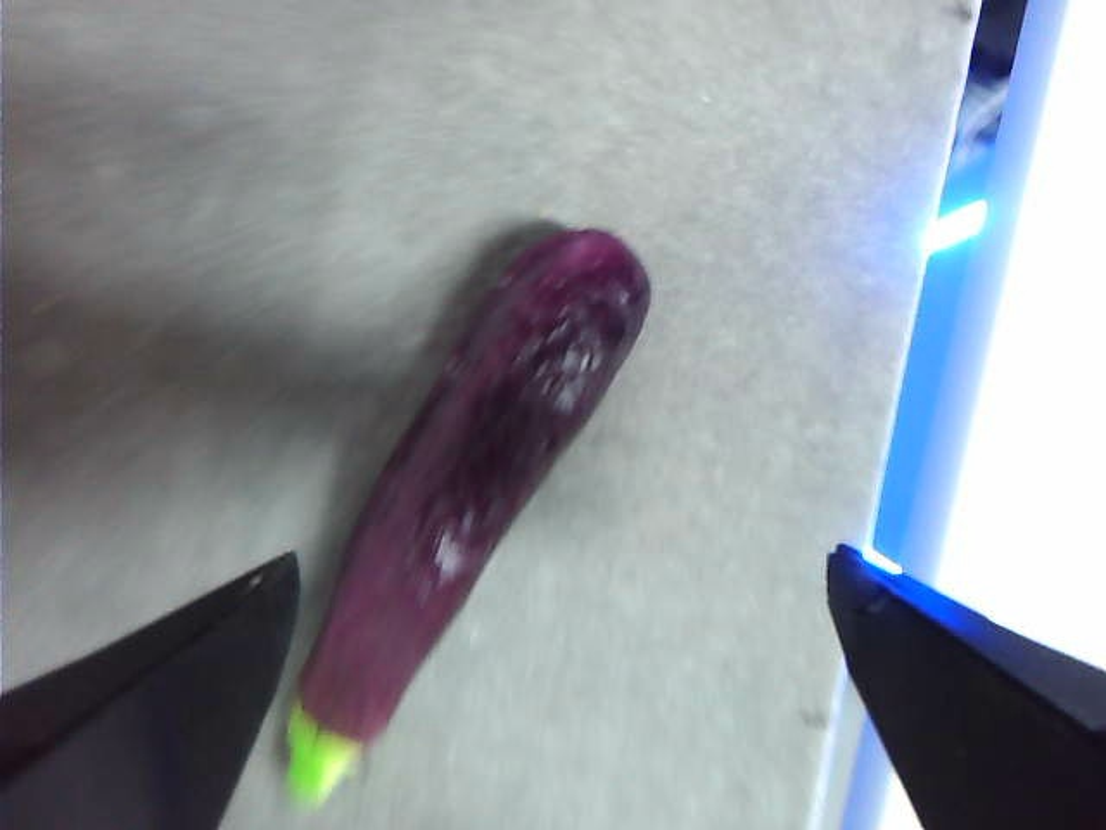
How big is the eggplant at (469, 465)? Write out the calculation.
Physical size ≈ 15.9 cm
Edges: (292, 748), (613, 237)
Apparent size = √((613 − 292)² + (748 − 237)²) = 603 px
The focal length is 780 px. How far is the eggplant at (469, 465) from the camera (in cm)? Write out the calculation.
Distance from the camera = focal length × physical size / apparent size = 780 × 15.9 / 603 = 20.6 cm
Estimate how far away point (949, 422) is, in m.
0.25
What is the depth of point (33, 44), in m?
0.21
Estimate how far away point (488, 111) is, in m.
0.23
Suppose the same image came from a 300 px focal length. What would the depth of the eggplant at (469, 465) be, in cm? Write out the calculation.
Distance from the camera = focal length × physical size / apparent size = 300 × 15.9 / 603 = 7.9 cm
